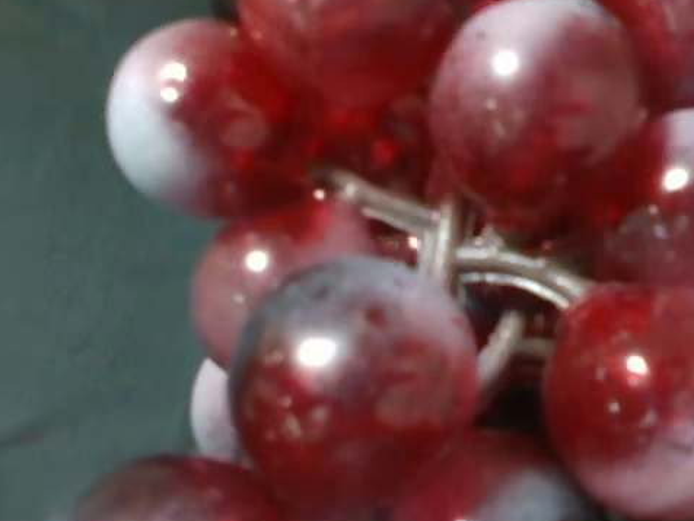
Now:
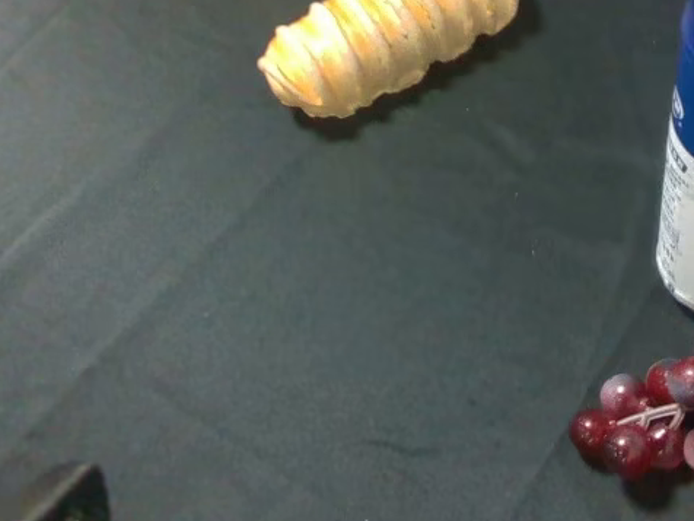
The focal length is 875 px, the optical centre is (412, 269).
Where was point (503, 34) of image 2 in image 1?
out of view
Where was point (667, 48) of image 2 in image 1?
out of view
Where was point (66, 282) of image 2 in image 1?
out of view
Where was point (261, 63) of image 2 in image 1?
out of view
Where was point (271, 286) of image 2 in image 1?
out of view
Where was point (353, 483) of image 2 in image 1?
out of view
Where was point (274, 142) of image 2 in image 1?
out of view
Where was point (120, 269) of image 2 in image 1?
out of view
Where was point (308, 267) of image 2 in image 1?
out of view
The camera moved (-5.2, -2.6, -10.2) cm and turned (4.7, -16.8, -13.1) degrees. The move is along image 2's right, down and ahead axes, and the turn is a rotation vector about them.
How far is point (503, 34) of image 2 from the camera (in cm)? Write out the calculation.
In image 1: out of view, so can't triangulate
Estimated depth: about 50.1 cm
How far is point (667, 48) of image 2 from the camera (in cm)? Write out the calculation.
In image 1: out of view, so can't triangulate
Estimated depth: about 46.9 cm
